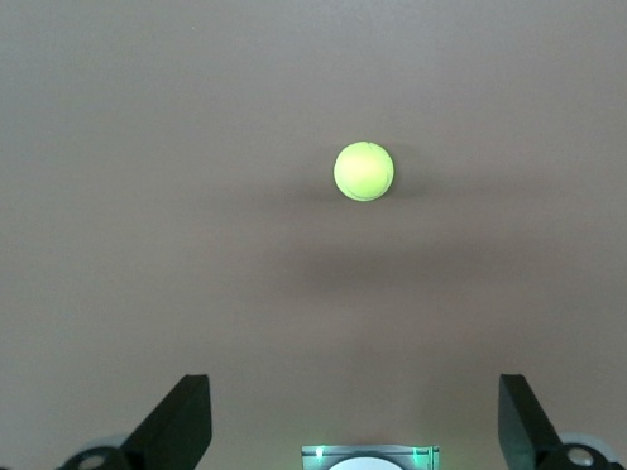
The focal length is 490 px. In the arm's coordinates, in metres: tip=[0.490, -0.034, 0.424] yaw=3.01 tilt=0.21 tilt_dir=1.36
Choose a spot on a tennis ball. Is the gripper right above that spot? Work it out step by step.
Tennis ball: pixel (364, 169)
Spot straight below the gripper: (383, 152)
Gap right in the picture ≈ -0.020 m
Gap up in the picture ≈ -0.015 m
Picture right, in the arm's axes = (cos(yaw), sin(yaw)) = (cos(3.01), sin(3.01)) = (-0.991, 0.131)
Picture up, in the arm's axes = (-sin(yaw), cos(yaw)) = (-0.131, -0.991)
Move = gap right * picture right + gap up * picture up = -0.020 * (-0.991, 0.131) + (-0.015) * (-0.131, -0.991) = (0.022, 0.012) m
New position = tip + move = (0.490, -0.034) + (0.022, 0.012) = (0.512, -0.022) m
Length of the move = sqrt(0.022^2 + 0.012^2) = 0.025 m
Lined up (within 0.02 m)? 0.025 >= 0.02, so no
